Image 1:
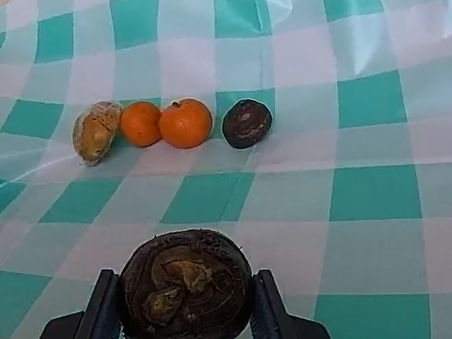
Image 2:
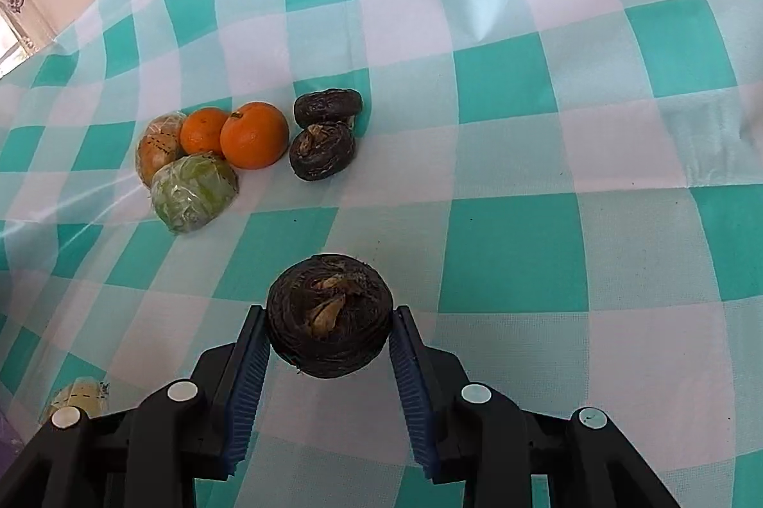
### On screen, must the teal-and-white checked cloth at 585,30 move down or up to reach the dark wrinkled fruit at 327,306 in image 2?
down

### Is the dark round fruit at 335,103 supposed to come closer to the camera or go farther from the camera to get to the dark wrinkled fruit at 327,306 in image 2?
closer

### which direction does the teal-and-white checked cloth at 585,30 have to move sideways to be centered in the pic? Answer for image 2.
left

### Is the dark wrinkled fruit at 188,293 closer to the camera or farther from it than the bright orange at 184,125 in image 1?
closer

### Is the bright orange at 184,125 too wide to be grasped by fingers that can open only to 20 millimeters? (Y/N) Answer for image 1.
Y

